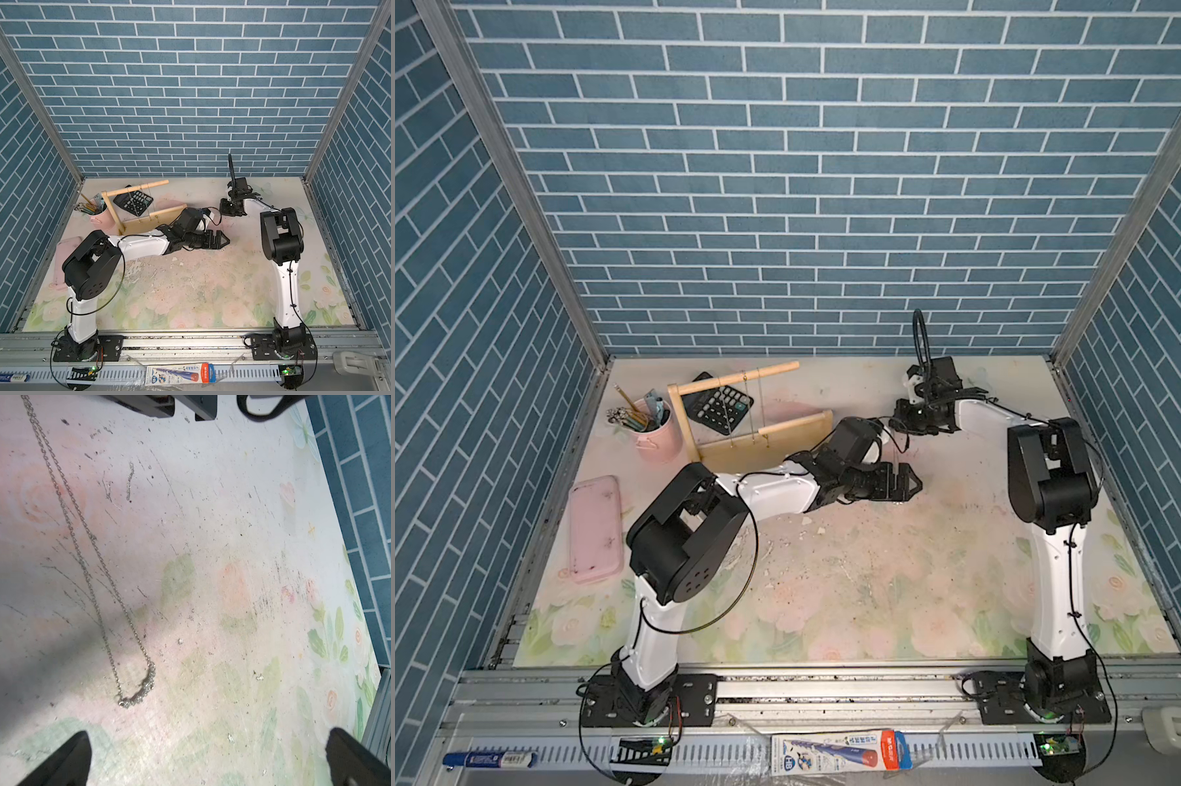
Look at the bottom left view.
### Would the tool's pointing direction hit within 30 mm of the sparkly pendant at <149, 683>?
Nope

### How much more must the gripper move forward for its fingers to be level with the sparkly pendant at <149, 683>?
55 mm

